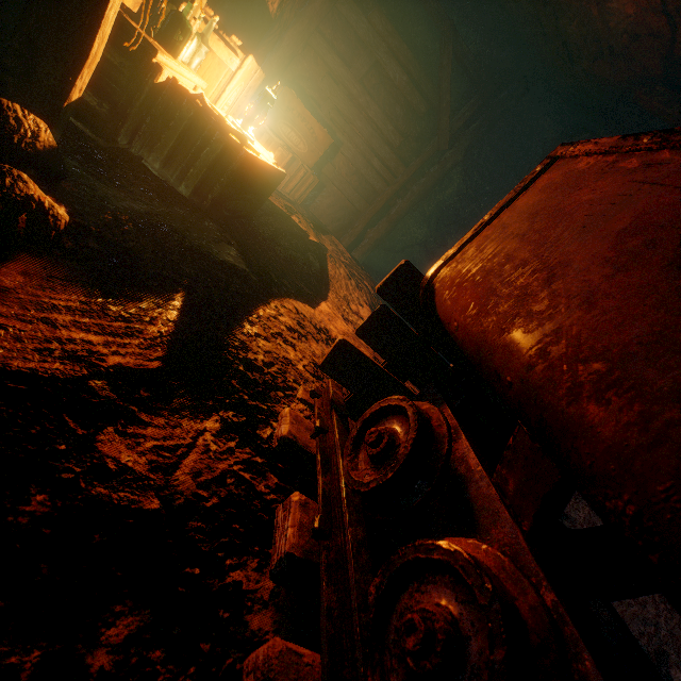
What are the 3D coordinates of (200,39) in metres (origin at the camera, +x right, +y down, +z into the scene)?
(-1.03, -2.20, 2.50)

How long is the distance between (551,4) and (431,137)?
2.67 meters

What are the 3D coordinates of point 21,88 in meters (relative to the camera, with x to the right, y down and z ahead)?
(-1.39, -1.10, 1.49)

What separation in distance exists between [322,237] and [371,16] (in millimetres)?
3908

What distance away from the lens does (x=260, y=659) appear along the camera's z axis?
0.70 m

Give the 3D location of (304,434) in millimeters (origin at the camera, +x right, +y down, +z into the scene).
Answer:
(-143, 378, 1368)

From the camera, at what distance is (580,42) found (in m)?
4.68

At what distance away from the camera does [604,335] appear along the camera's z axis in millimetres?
657

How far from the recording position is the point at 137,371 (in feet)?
3.64

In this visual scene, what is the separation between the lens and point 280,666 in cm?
68

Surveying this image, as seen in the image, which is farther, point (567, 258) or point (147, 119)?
point (147, 119)

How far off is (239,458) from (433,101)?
7.63 metres

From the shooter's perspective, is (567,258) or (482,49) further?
(482,49)

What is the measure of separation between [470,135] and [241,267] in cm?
656

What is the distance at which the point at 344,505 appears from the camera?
1062 mm

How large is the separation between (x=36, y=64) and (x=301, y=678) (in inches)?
92.8

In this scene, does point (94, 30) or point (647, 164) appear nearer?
point (647, 164)

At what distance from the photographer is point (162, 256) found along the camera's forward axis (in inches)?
61.8

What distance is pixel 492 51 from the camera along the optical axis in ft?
20.3

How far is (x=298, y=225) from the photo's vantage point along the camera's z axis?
15.0 ft

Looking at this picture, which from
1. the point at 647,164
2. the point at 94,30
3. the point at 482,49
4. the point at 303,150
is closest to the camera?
the point at 647,164

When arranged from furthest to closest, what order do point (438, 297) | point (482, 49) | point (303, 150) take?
point (482, 49) → point (303, 150) → point (438, 297)

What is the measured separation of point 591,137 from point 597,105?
0.67 metres
